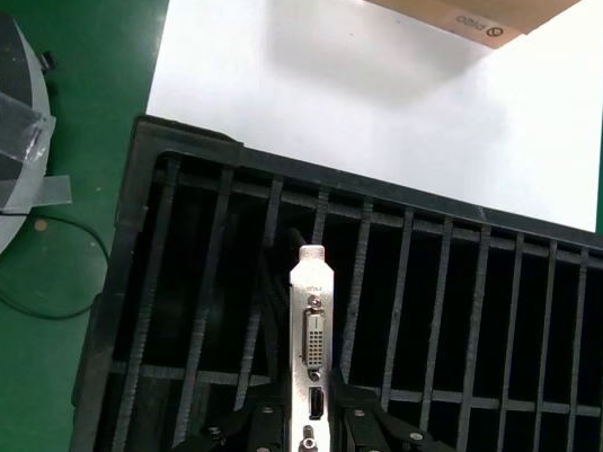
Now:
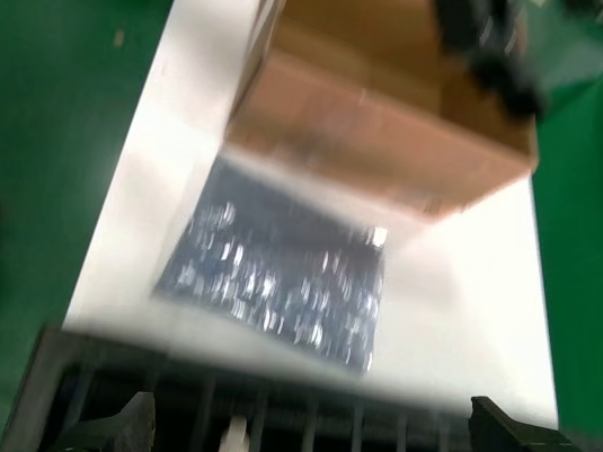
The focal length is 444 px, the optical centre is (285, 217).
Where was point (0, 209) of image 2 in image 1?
[53, 60]
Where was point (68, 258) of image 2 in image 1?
[123, 109]
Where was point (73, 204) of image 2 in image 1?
[121, 54]
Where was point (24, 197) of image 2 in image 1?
[73, 48]
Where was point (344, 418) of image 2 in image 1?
[397, 212]
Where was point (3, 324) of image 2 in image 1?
[74, 170]
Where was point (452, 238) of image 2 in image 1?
[512, 66]
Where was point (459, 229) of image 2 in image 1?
[520, 57]
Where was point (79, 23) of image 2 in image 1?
out of view
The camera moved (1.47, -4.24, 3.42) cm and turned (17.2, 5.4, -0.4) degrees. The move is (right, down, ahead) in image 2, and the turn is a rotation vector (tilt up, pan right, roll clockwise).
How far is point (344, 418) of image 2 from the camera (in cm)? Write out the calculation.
In image 1: (397, 212)
Lens distortion: small
Corrected for the turn = (397, 212) rotated by (-17.2, -5.4, 0.4) degrees = (356, 348)
Parallax in y = 348 - 418 = -70 px
Pixels from centre = 348 - 217 = 131 px
Depth = (focal length * move down - pixels from centre * move ahead) / parallax = (444 * (-4.24) - 131 * 3.42) / (-70) = (-1882.56 - 448.02) / (-70) = -2330.58 / (-70) = 33.3 cm
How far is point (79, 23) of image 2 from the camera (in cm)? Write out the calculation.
In image 1: out of view, so can't triangulate
Depth ~ 133.5 cm
